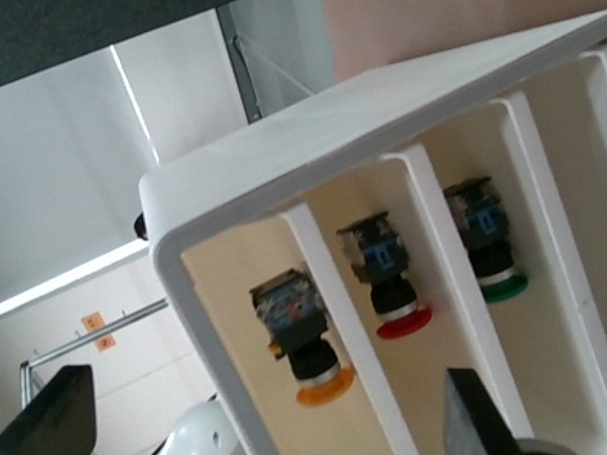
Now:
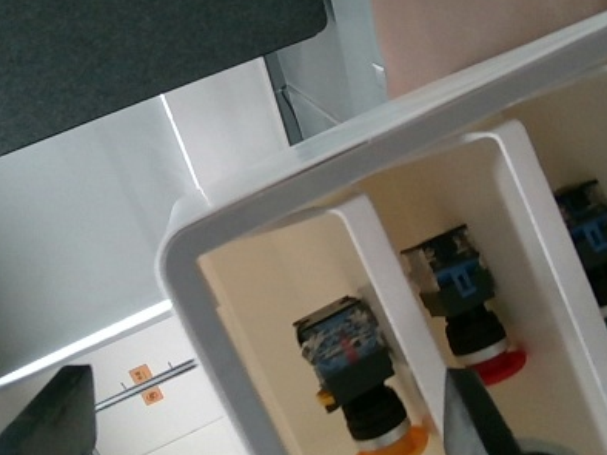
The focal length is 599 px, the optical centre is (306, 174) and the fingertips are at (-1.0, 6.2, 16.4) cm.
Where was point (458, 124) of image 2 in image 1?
[375, 149]
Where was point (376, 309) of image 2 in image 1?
[314, 282]
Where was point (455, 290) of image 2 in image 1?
[377, 264]
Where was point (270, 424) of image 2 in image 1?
[235, 371]
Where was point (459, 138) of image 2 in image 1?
[376, 157]
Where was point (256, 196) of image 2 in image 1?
[224, 207]
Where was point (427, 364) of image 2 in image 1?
[349, 325]
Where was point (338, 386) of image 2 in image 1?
[284, 339]
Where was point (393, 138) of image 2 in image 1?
[325, 162]
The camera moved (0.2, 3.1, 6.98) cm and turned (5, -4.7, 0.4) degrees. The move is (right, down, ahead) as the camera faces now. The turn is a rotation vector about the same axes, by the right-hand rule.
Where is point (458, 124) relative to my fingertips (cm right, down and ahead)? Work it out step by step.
Same point in image 1: (375, 149)
Lens distortion: small
Corrected for the turn = (375, 149) rotated by (-5, 4.7, -0.4) degrees = (425, 201)
Disparity in y = 201 - 124 = 77 px
Pixels from centre = 201 - 174 = 27 px
Depth = (focal length * move down - pixels from centre * move ahead) / disparity = (599 * 3.1 - 27 * 6.98) / 77 = (1856.9 - 188.46) / 77 = 1668.44 / 77 = 21.7 cm
Right of the camera = (x - centre x) * depth / focal length = (458 - 306) * 21.7 / 599 = 5.5 cm
Down from the camera = (y - centre y) * depth / focal length = (124 - 174) * 21.7 / 599 = -1.8 cm
Offset = (right, down, depth) - fingertips = (5.5, -1.8, 21.7) - (-1.0, 6.2, 16.4) = (6.5, -8.0, 5.3) cm
Would the fingertips close on that exact spot? no
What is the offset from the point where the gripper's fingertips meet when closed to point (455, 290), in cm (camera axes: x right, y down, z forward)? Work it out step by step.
Same point in image 1: (377, 264)
Lens distortion: small
Corrected for the turn = (377, 264) rotated by (-5, 4.7, -0.4) degrees = (430, 319)
Disparity in y = 319 - 290 = 29 px
Pixels from centre = 319 - 174 = 145 px
Depth = (focal length * move down - pixels from centre * move ahead) / disparity = (599 * 3.1 - 145 * 6.98) / 29 = (1856.9 - 1012.1) / 29 = 844.8 / 29 = 29.1 cm
Right of the camera = (x - centre x) * depth / focal length = (455 - 306) * 29.1 / 599 = 7.2 cm
Down from the camera = (y - centre y) * depth / focal length = (290 - 174) * 29.1 / 599 = 5.6 cm
Offset = (right, down, depth) - fingertips = (7.2, 5.6, 29.1) - (-1.0, 6.2, 16.4) = (8.2, -0.6, 12.7) cm
Would the fingertips close on that exact spot? no
